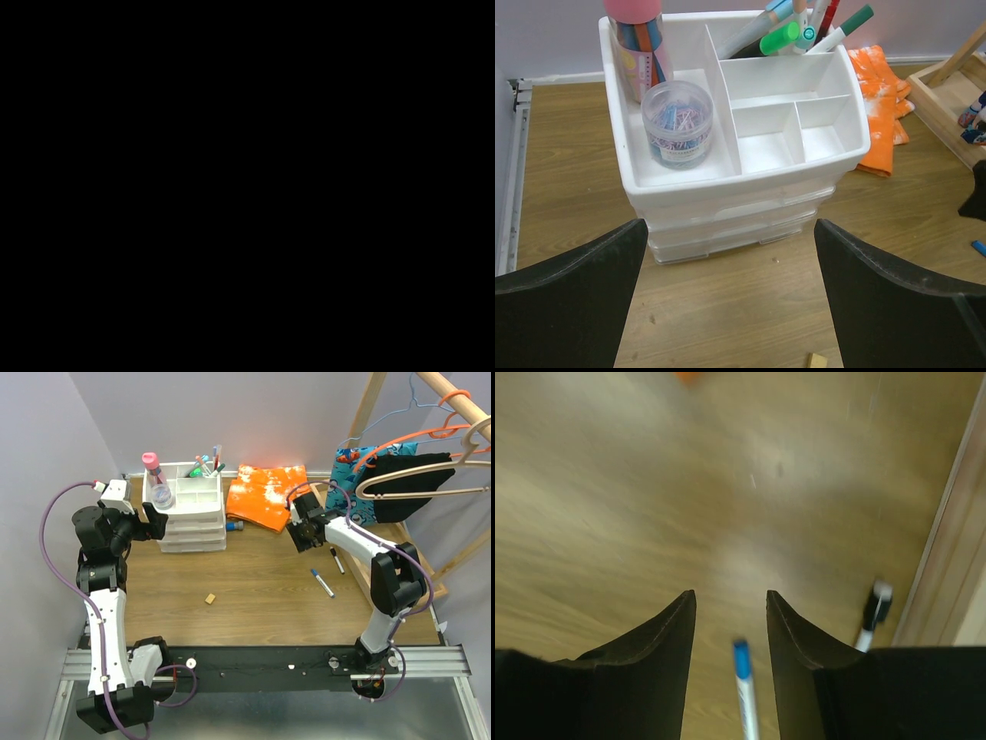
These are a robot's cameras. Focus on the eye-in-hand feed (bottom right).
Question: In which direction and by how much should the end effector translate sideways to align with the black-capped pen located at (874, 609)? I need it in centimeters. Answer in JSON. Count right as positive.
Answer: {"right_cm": 10.7}

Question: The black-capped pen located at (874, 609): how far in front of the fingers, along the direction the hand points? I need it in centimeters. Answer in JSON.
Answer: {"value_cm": 3.5}

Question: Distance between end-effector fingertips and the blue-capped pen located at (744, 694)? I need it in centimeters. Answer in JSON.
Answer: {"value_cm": 13.9}

